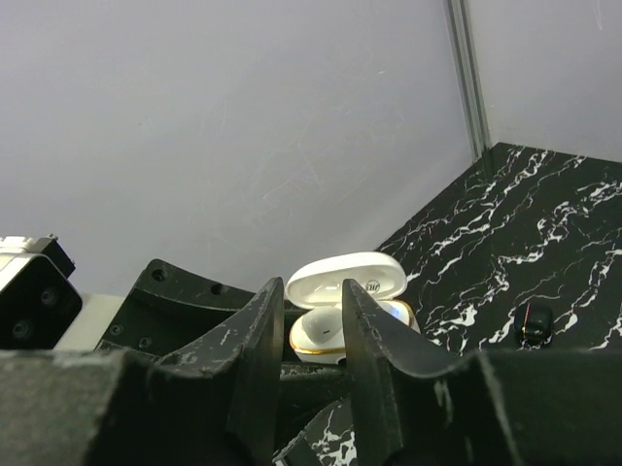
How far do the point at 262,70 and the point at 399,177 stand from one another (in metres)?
0.357

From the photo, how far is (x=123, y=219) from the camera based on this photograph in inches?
21.34

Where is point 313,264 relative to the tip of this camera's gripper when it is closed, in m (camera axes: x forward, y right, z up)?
(0.018, 0.001, 0.007)

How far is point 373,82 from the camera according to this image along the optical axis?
2.206 ft

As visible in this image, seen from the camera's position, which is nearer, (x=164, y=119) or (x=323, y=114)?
(x=164, y=119)

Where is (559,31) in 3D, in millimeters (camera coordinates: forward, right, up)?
(602, 391, 329)

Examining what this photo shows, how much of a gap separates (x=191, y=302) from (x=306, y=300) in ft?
0.210

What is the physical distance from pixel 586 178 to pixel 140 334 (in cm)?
76.1

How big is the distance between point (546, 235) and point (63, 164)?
71.7 centimetres

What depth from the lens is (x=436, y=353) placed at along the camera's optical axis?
7.6 centimetres

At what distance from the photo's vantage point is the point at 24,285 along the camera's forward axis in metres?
0.168

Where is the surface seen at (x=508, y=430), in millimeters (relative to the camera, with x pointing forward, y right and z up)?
(30, 15, -15)

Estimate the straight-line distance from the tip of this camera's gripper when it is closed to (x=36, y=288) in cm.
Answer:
12.9

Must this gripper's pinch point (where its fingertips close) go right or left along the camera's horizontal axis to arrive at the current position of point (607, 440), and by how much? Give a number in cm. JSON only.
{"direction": "right", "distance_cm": 2.4}

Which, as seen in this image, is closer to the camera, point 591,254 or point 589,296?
point 589,296

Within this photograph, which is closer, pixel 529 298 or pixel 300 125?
pixel 529 298

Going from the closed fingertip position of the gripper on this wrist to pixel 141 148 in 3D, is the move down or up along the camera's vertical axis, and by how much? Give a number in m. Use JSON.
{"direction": "up", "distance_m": 0.142}

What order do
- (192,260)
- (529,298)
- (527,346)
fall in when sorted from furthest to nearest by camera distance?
(192,260) → (529,298) → (527,346)

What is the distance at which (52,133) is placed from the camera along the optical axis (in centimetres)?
46.4

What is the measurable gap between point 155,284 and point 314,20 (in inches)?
20.89

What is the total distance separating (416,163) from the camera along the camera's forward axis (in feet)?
2.615

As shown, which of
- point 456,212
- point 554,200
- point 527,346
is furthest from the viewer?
point 456,212

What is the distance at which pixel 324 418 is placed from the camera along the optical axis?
1.777ft

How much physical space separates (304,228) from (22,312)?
0.555 meters

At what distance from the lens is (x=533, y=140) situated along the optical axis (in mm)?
779

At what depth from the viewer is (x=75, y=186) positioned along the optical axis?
49.7cm

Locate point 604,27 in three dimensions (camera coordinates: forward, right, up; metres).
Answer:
(0.553, 0.425, 0.307)
